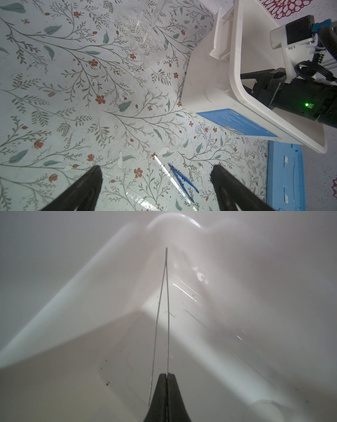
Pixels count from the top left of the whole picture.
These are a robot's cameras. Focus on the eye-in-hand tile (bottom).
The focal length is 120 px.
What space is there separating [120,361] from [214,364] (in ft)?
0.47

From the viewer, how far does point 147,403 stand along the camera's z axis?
17.0cm

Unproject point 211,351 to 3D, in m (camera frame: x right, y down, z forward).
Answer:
(0.068, 0.055, 0.181)

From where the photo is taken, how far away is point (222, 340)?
183 mm

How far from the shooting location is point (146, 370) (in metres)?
0.18

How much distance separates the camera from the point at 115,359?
0.591 ft

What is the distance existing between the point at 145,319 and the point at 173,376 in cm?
11.6

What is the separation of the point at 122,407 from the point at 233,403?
0.16 metres

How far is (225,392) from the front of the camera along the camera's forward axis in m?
0.17

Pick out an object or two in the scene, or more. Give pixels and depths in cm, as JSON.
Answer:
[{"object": "metal tweezers", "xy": [168, 320], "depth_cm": 18.9}]

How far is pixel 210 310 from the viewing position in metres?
0.19

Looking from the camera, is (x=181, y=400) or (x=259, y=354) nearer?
(x=181, y=400)

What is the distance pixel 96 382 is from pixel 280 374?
269 mm

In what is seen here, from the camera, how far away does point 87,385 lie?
0.572 feet

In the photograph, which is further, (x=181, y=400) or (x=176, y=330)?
(x=176, y=330)

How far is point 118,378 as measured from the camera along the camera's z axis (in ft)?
0.58

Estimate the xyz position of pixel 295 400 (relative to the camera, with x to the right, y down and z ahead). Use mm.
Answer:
(177, 113, 163)
